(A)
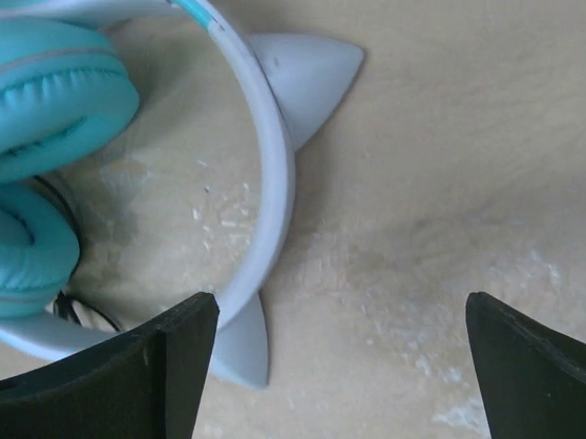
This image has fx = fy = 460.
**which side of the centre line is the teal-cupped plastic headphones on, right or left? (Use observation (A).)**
left

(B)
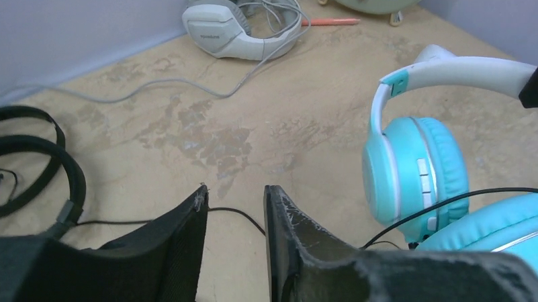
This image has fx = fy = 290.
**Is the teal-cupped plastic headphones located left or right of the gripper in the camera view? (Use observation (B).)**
right

